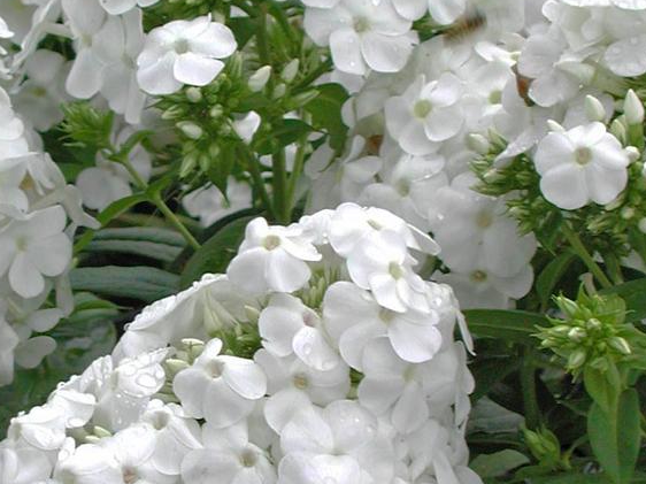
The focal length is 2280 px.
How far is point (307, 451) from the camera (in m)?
0.493
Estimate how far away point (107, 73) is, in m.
0.586
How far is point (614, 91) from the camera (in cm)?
53.8
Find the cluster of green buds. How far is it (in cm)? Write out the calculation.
Location: (590, 331)
Edge pixels: (537, 335), (636, 328)
Size in pixels = sqrt((636 - 537)^2 + (335 - 328)^2) = 99 px
True size ≈ 2.2 cm
Depth = focal length * true size / size in pixels = 2280 * 2.2 / 99 = 50.7 cm
